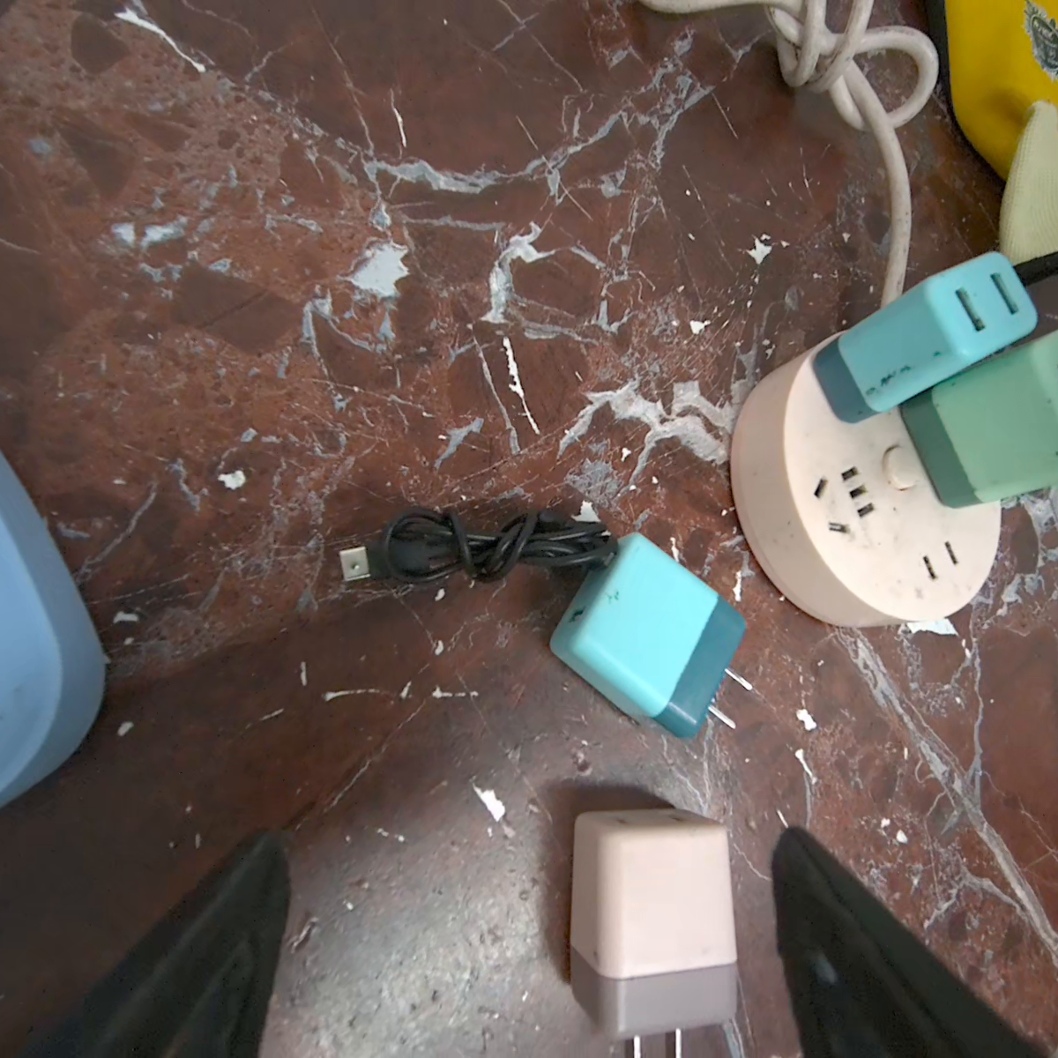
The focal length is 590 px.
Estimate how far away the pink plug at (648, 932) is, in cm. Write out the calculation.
Real size ≈ 4.5 cm
Edges: (569, 936), (735, 928)
Size in the image = √((735 - 569)² + (936 - 928)²) = 166 px
Depth = focal length × real size / size in the image = 590 × 4.5 / 166 = 16.0 cm
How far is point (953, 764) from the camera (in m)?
0.231
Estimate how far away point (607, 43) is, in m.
0.241
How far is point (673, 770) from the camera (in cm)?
19.3
